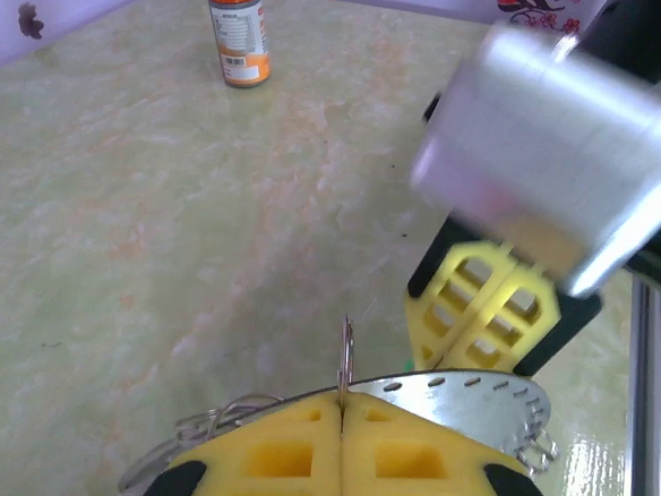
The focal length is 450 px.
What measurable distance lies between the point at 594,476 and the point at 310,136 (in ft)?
1.125

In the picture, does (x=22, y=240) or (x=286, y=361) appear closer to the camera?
(x=286, y=361)

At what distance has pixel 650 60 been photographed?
122 mm

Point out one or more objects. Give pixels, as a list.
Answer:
- keyring plate (473, 395)

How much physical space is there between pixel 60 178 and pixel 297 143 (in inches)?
8.46

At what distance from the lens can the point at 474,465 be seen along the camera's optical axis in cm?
6.3

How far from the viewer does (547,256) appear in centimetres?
7.9

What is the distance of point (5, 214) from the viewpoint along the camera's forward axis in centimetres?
36.9

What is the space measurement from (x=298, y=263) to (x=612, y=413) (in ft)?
0.705

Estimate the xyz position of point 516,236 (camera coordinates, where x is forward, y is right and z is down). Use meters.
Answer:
(0.082, 0.035, -0.002)

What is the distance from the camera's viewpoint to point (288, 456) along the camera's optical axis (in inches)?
2.85

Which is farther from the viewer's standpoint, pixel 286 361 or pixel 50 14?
pixel 50 14

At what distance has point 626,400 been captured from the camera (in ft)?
0.818

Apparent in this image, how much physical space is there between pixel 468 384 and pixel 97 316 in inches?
10.30

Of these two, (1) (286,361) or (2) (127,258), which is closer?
(1) (286,361)

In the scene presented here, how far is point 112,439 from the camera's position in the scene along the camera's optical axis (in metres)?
0.244

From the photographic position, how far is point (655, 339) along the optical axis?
0.278 m

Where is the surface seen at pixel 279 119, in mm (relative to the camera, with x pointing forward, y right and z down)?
(452, -52, -130)
